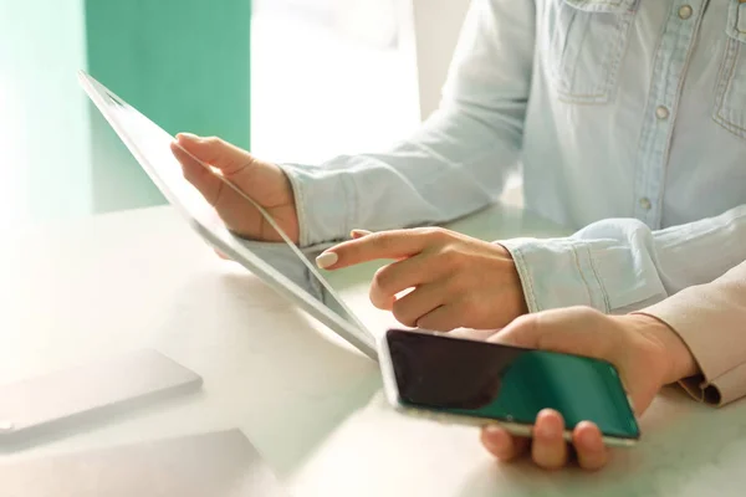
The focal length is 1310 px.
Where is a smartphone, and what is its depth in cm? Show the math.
Location: (504, 384)
Edges: (382, 364), (630, 406)
Size in pixels = √((630 - 382)² + (406 - 364)²) = 252 px
Real size ≈ 14.0 cm
Distance = focal length · real size / size in pixels = 1310 · 14.0 / 252 = 72.8 cm
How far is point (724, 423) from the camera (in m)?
0.783
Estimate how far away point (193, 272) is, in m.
0.985
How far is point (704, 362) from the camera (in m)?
0.800
